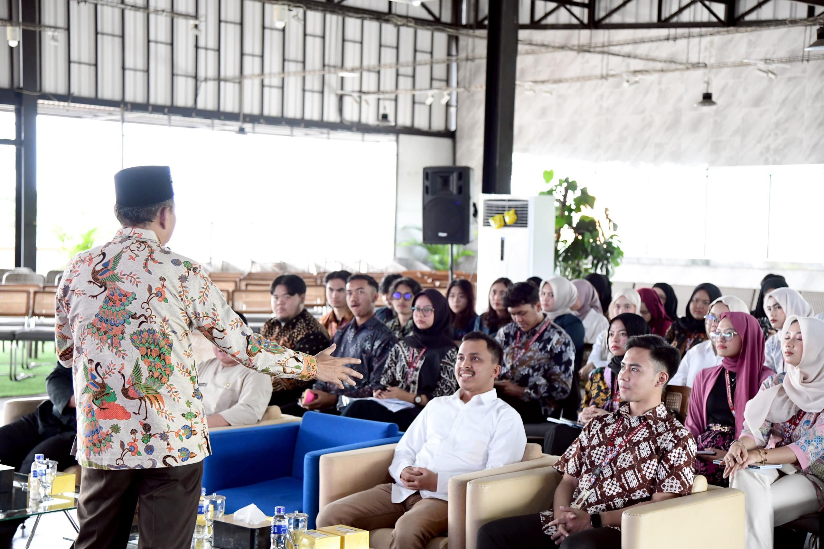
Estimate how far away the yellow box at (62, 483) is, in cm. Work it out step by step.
Edge pixels: (53, 483), (75, 483)
Physical size ≈ 9.8 cm
Apparent size = 75 - 53 = 22 px
Focal length ≈ 870 px
Depth = focal length * physical size / apparent size = 870 * 9.8 / 22 = 387.5 cm
